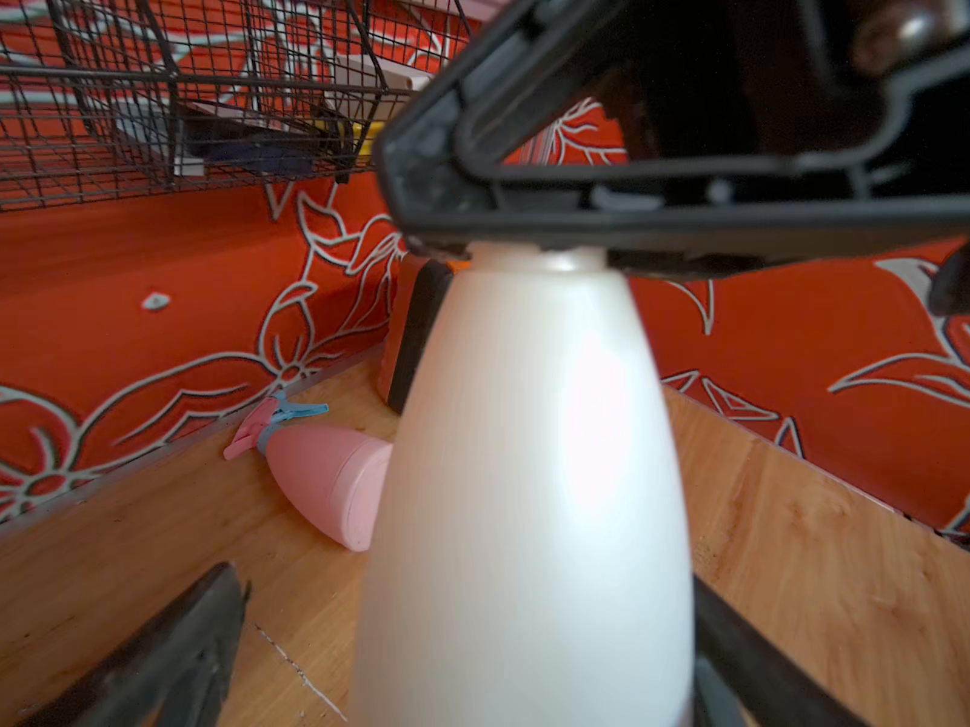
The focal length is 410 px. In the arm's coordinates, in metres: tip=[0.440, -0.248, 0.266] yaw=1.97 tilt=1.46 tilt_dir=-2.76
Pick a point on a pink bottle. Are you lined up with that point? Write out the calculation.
Pink bottle: pixel (326, 463)
Where the gripper would land if lowered vertically: (453, 582)
Error right in the picture: about -0.080 m
Error up in the picture: about 0.171 m
Picture right, in the arm's axes = (cos(yaw), sin(yaw)) = (cos(1.97), sin(1.97)) = (-0.389, 0.921)
Picture up, in the arm's axes = (-sin(yaw), cos(yaw)) = (-0.921, -0.389)
Move = error right * picture right + error up * picture up = -0.080 * (-0.389, 0.921) + 0.171 * (-0.921, -0.389) = (-0.126, -0.140) m
New position = tip + move = (0.440, -0.248) + (-0.126, -0.140) = (0.314, -0.388) m
Distance to move = sqrt((-0.126)^2 + (-0.140)^2) = 0.188 m
Lined up (within 0.02 m)? 0.188 >= 0.02, so no
